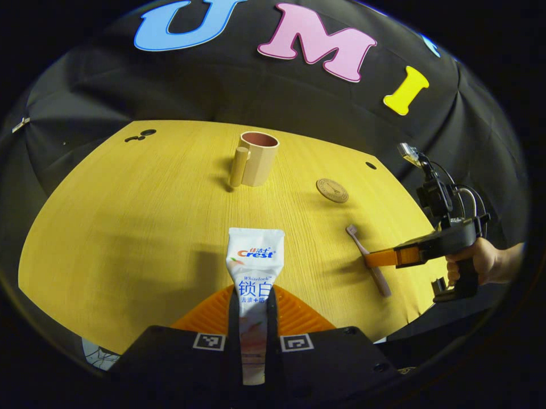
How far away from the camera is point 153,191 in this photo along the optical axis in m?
0.277

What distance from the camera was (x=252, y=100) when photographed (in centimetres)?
49.1

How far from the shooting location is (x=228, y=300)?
0.109m

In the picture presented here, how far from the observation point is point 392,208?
468mm

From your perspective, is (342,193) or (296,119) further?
(296,119)

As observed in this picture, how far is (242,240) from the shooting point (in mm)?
142

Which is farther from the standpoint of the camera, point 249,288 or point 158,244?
point 158,244

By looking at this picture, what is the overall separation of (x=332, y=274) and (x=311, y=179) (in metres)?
0.264

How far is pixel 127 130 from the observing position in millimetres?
411

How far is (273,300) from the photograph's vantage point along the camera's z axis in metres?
0.112

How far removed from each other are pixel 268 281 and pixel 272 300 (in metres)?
0.017

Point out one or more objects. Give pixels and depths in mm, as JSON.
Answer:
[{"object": "white toothpaste tube", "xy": [255, 258], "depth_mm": 135}, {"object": "toothbrush", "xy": [380, 282], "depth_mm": 266}, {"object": "round cork coaster", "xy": [332, 190], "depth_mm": 432}, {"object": "beige cup", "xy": [257, 157], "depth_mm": 319}]

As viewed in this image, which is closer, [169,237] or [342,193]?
[169,237]

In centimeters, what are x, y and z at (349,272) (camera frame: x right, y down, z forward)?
(13.4, 13.1, 27.3)

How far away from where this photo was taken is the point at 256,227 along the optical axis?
0.291 meters

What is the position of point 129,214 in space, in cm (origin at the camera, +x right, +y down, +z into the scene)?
(-23.1, 1.7, 22.9)

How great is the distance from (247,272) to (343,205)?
0.336m

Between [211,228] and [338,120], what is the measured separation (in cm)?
59.2
